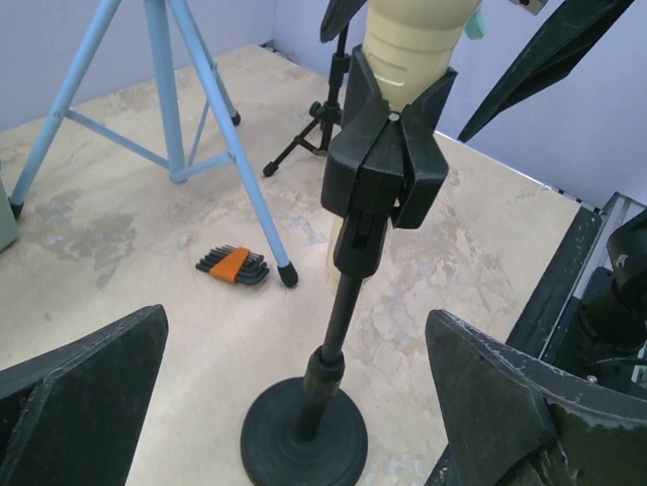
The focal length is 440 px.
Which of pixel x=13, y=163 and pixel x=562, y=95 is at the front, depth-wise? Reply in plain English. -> It looks like pixel x=13, y=163 is nearer.
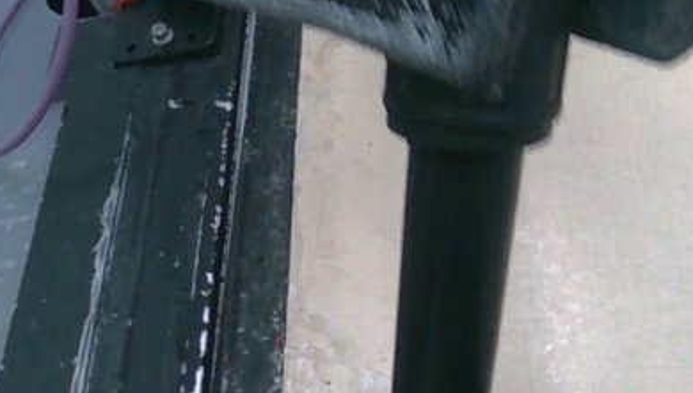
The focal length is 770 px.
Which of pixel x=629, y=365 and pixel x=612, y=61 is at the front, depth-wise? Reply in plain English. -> It looks like pixel x=629, y=365 is nearer.
